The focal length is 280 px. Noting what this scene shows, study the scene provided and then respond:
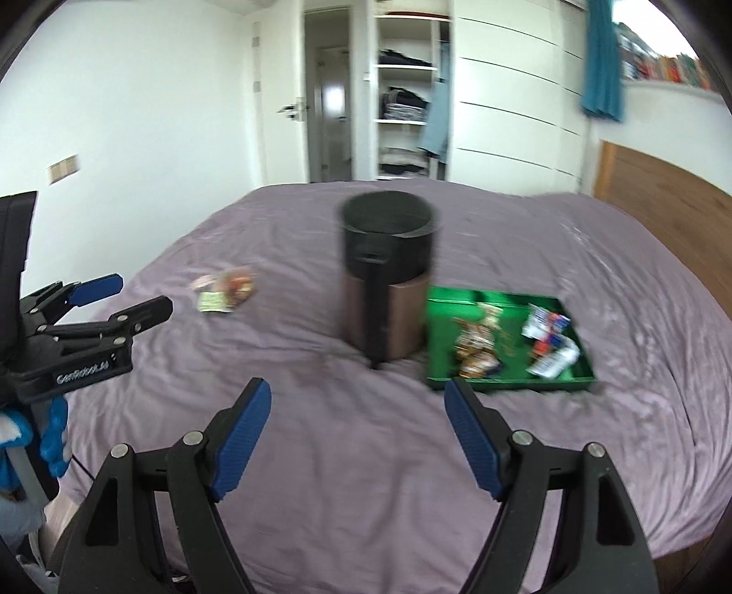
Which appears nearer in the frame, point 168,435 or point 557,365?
point 168,435

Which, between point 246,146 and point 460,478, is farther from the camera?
point 246,146

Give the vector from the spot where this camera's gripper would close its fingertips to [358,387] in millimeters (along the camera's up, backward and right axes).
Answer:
(-72, -241, 2)

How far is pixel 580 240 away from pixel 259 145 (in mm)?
2336

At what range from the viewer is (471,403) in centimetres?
9.4

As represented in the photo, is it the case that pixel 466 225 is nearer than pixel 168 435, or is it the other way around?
pixel 168 435

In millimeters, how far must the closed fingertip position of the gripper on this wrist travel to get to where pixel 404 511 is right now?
210

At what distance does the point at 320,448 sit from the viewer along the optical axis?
29.7cm

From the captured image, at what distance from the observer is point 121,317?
0.120 meters

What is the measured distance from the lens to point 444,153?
4.707 ft

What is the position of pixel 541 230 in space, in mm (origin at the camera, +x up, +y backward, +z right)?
(261, -790, 632)

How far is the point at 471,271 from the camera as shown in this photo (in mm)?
596

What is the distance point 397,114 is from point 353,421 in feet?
5.535

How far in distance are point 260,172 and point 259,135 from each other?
338mm

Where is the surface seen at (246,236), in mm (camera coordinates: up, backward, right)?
(212, -789, -333)

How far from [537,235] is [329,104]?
3.204m

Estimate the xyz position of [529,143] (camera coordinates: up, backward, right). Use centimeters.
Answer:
(96.3, -123.0, 101.9)

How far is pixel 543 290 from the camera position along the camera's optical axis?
52.8 cm

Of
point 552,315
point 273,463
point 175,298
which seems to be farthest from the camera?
point 175,298

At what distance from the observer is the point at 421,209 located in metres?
0.339

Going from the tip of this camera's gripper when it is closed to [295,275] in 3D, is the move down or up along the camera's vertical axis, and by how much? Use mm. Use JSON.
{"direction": "up", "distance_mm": 103}

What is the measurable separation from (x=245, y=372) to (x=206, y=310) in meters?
0.184

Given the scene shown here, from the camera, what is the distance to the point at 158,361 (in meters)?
0.392

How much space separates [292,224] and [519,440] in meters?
0.864

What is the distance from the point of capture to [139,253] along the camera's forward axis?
45.76 inches

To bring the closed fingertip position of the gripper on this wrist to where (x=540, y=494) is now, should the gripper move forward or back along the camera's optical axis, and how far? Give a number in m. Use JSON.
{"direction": "back", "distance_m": 0.079}

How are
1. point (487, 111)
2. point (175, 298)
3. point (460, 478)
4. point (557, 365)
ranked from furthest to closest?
1. point (487, 111)
2. point (175, 298)
3. point (557, 365)
4. point (460, 478)
